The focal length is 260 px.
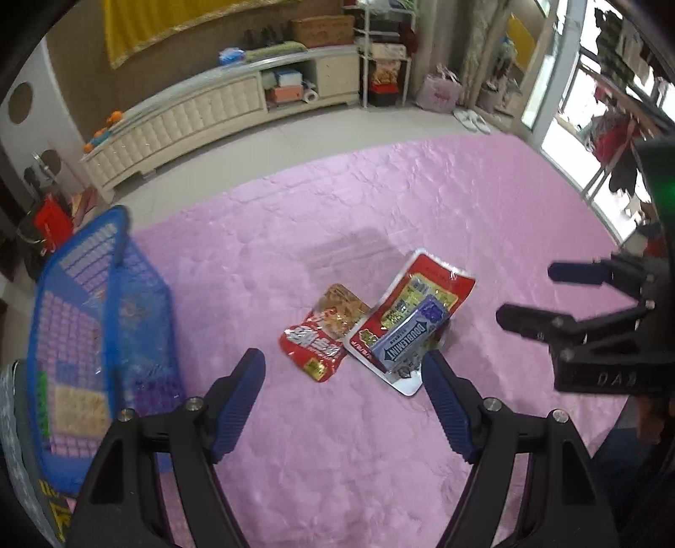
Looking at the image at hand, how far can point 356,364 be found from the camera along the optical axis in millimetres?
229

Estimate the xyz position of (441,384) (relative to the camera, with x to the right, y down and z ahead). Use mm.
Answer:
(38, 39, 89)

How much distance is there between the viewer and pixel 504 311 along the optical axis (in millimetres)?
130

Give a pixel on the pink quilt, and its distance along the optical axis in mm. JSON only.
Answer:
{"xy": [380, 443], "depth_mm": 193}

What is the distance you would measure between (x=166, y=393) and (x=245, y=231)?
0.214 m

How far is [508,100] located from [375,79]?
1835 millimetres

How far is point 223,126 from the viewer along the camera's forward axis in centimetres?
111.2

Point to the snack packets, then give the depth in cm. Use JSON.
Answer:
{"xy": [380, 333], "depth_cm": 24.1}

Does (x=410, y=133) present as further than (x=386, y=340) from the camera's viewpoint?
Yes

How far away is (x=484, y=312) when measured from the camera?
0.816 feet

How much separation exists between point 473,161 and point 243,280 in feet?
1.369

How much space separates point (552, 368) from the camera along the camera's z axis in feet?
0.689

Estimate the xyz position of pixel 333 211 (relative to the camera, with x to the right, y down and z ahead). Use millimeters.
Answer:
(-10, -89, 319)

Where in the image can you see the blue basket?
[80, 337]

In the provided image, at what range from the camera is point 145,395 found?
0.135m

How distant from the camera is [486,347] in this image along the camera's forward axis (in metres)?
0.230

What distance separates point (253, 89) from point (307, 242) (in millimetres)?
1275

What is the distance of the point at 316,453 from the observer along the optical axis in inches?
7.44

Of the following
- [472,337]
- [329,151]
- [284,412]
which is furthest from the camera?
[329,151]

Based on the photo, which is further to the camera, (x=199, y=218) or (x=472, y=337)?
(x=199, y=218)
